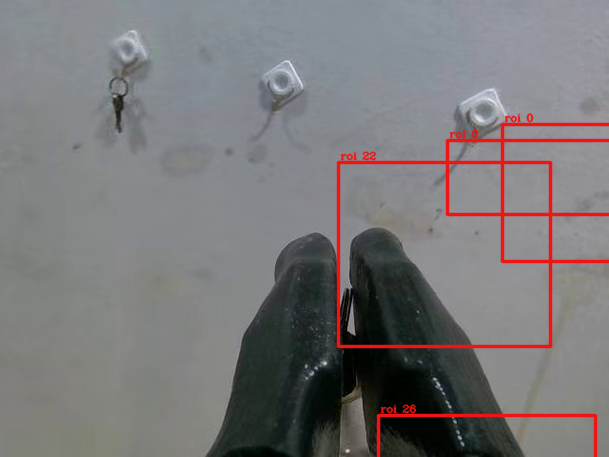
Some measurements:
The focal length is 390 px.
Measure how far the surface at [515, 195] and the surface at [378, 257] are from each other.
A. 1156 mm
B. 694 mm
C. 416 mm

C.

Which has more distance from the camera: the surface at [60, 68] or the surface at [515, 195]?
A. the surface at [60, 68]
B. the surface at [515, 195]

A.

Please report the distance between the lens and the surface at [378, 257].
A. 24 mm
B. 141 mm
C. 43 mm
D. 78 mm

D.

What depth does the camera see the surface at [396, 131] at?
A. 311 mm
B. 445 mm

B.

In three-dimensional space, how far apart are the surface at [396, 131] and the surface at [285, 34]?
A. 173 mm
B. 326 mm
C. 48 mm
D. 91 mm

A.

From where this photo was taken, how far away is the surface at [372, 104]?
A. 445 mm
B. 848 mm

A.

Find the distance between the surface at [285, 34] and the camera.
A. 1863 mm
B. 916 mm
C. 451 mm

C.

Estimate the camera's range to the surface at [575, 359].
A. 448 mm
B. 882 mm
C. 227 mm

A.

